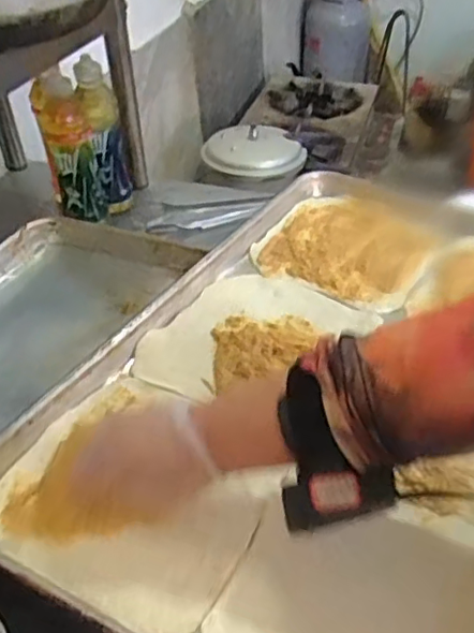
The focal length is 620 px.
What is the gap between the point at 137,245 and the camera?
759mm

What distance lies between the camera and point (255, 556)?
405mm

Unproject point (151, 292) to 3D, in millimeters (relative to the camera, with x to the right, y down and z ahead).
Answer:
(-93, -24, 706)

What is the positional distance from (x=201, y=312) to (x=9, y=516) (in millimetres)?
271

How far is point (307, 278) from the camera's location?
0.67m

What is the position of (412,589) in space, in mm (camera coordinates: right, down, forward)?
(115, 179, 378)

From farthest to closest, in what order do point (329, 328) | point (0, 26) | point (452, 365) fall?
point (0, 26) > point (329, 328) > point (452, 365)

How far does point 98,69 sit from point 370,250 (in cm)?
53.6

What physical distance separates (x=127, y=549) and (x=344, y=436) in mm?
174

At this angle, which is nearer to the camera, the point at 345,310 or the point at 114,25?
the point at 345,310

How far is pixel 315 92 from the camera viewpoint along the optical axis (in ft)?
8.85

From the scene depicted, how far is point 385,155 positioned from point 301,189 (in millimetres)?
2087

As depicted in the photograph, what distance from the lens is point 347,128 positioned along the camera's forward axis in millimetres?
2561

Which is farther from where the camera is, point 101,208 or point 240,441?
point 101,208

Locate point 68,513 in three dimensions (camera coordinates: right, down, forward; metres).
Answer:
(-0.119, 0.139, 0.431)

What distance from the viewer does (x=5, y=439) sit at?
474mm

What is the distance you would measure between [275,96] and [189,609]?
2476mm

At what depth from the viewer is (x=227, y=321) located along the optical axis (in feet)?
2.01

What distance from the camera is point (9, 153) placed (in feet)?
3.96

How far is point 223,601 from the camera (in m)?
0.38

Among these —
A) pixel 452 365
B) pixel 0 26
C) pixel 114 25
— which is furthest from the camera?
pixel 114 25

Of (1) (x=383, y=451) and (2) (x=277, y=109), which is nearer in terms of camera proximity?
(1) (x=383, y=451)

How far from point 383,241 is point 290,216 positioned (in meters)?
0.12
